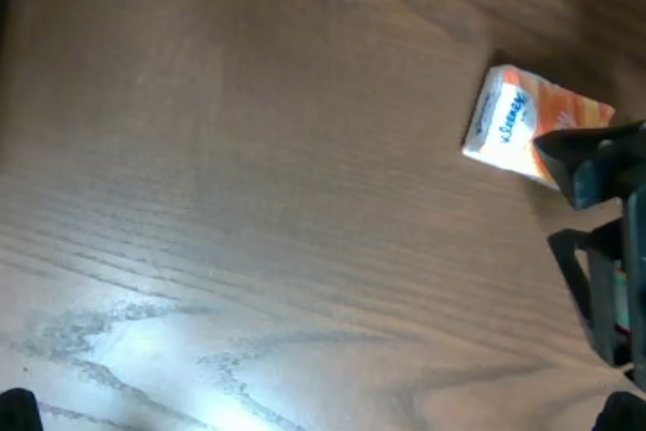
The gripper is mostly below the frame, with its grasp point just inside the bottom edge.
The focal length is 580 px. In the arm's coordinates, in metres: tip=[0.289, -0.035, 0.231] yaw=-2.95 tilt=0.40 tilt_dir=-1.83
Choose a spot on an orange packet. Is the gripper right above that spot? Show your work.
Orange packet: at (527, 108)
Going straight down, the gripper lands at: (235, 236)
Error right in the image ≈ 0.154 m
Error up in the image ≈ 0.072 m
Image right, in the arm's axes = (cos(yaw), sin(yaw)) = (cos(-2.95), sin(-2.95)) = (-0.982, -0.190)
Image up, in the arm's axes = (-sin(yaw), cos(yaw)) = (0.190, -0.982)
Move = error right × image right + error up × image up = 0.154 × (-0.982, -0.190) + 0.072 × (0.190, -0.982) = (-0.138, -0.100) m
Goal = tip + move = (0.289, -0.035) + (-0.138, -0.100) = (0.151, -0.135) m
Length of the move = √((-0.138)² + (-0.100)²) = 0.170 m
Lined up (within 0.02 m)? 0.170 ≥ 0.02, so no
